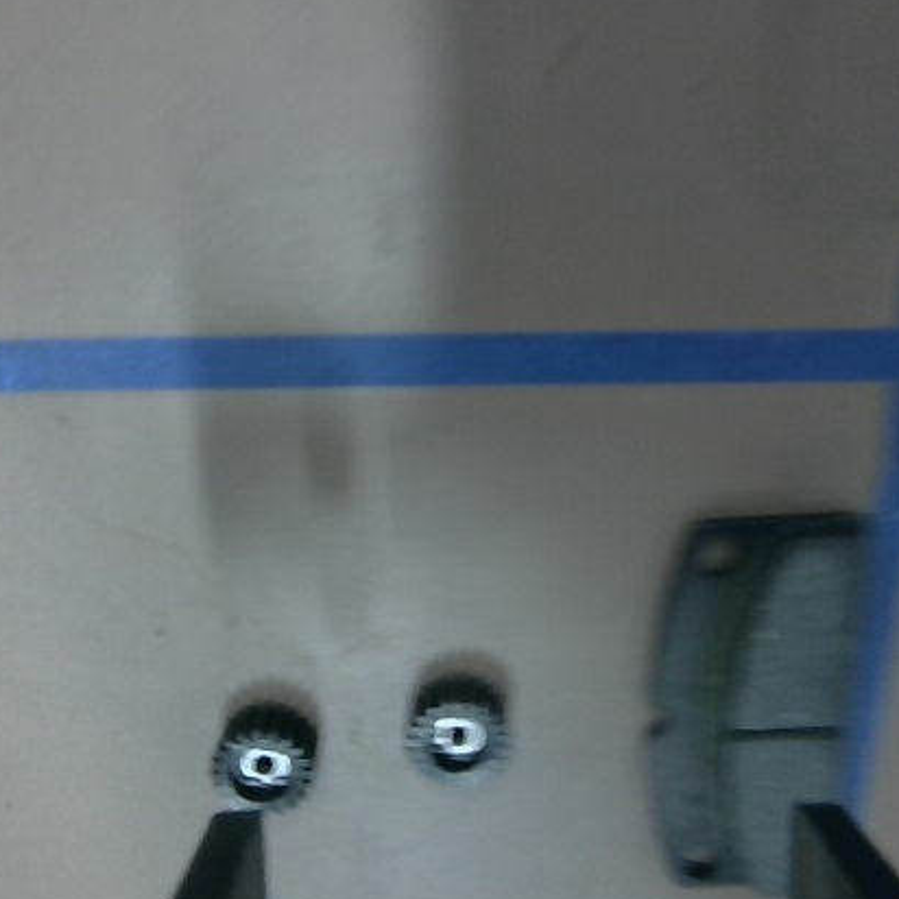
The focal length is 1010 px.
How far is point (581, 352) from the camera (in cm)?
19.4
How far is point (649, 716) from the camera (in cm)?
22.1
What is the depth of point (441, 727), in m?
0.220
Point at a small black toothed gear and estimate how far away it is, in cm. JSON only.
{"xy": [267, 753], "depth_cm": 21.8}
